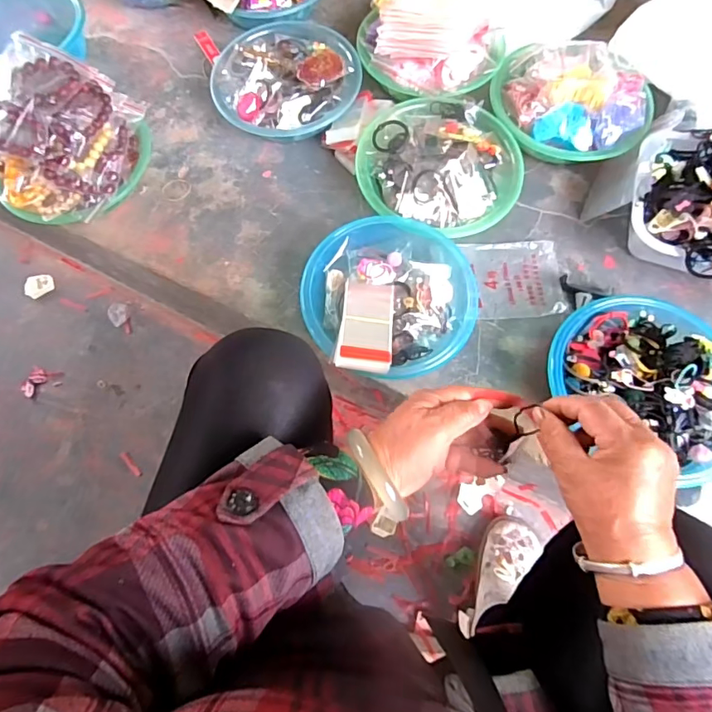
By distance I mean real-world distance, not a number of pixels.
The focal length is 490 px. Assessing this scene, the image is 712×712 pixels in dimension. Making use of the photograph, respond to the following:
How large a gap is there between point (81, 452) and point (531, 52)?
99.2 cm

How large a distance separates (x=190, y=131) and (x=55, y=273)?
39.4 cm

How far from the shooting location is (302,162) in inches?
30.64

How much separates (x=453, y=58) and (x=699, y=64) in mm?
425

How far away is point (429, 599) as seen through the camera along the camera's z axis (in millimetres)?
770

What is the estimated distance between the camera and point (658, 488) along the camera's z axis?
1.086ft

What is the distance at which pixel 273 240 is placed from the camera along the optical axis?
730mm

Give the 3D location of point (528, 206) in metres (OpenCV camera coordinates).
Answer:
(0.268, -0.238, 0.764)

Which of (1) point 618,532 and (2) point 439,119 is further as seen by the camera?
(2) point 439,119

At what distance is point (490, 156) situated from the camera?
2.349 ft

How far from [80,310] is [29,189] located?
288mm

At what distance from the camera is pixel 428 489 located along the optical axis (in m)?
0.81

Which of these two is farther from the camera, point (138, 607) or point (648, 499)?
point (648, 499)

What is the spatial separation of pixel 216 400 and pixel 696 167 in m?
0.71

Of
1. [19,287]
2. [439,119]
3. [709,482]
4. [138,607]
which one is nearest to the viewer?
[138,607]

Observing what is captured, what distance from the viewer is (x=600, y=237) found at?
0.76 m

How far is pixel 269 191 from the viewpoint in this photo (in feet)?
2.46

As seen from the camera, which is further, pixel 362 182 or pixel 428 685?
pixel 362 182

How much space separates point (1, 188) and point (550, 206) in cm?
82.9

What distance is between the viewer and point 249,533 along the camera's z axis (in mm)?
326

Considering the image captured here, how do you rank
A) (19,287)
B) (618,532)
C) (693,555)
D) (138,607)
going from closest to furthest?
(138,607), (618,532), (693,555), (19,287)

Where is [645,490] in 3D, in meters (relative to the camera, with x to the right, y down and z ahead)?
(0.179, 0.081, 0.328)

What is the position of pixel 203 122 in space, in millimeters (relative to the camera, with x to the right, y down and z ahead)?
(-266, -407, 794)
